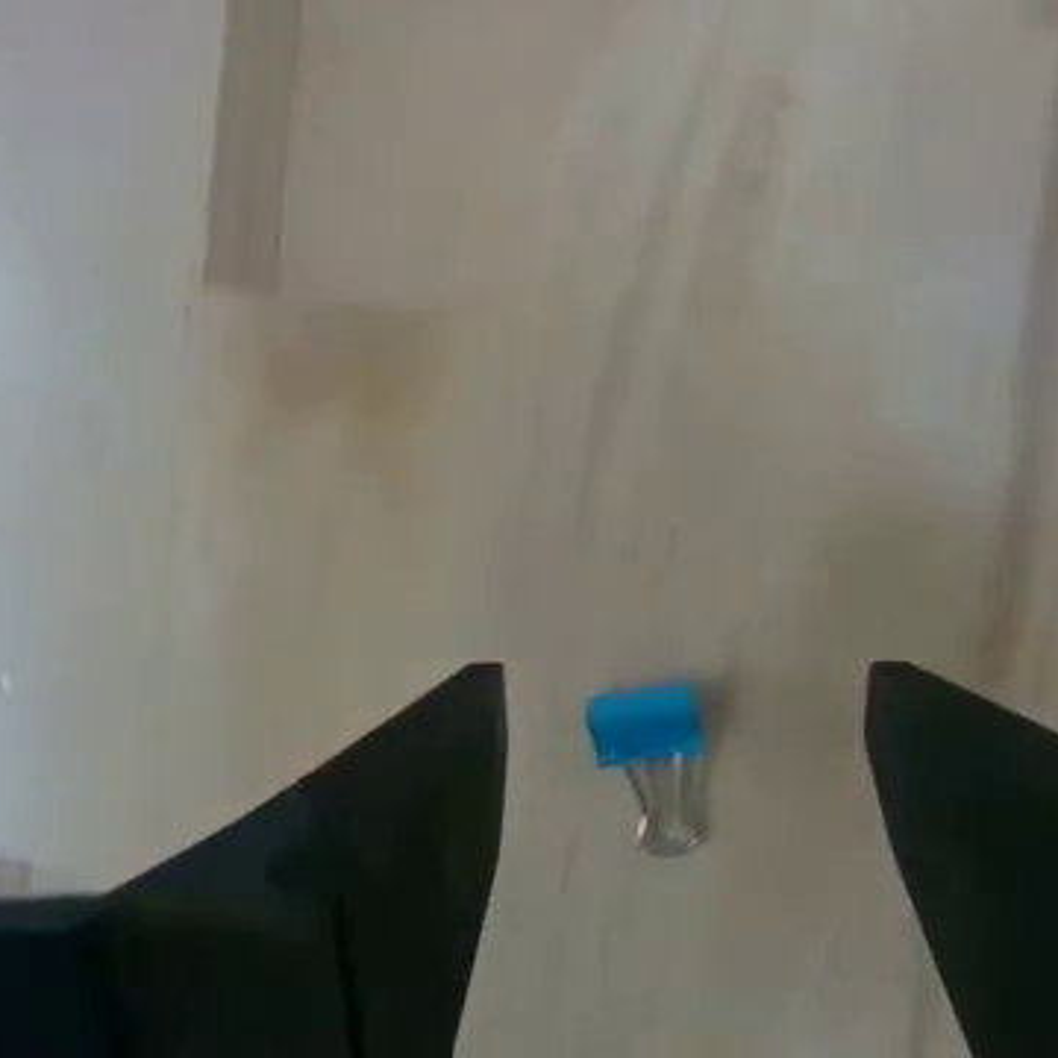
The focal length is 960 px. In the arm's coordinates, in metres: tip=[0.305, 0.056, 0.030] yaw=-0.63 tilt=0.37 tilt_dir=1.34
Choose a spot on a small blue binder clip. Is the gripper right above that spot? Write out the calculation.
Small blue binder clip: pixel (650, 727)
Where the gripper would land: (700, 670)
Offset right in the picture ≈ -0.007 m
Offset up in the picture ≈ -0.008 m
Picture right, in the arm's axes = (cos(yaw), sin(yaw)) = (cos(-0.63), sin(-0.63)) = (0.808, -0.589)
Picture up, in the arm's axes = (-sin(yaw), cos(yaw)) = (0.589, 0.808)
Move = offset right × picture right + offset up × picture up = -0.007 × (0.808, -0.589) + (-0.008) × (0.589, 0.808) = (-0.010, -0.002) m
New position = tip + move = (0.305, 0.056) + (-0.010, -0.002) = (0.295, 0.054) m
Distance to move = √((-0.010)² + (-0.002)²) = 0.010 m
Lined up (within 0.02 m)? 0.010 < 0.02, so yes
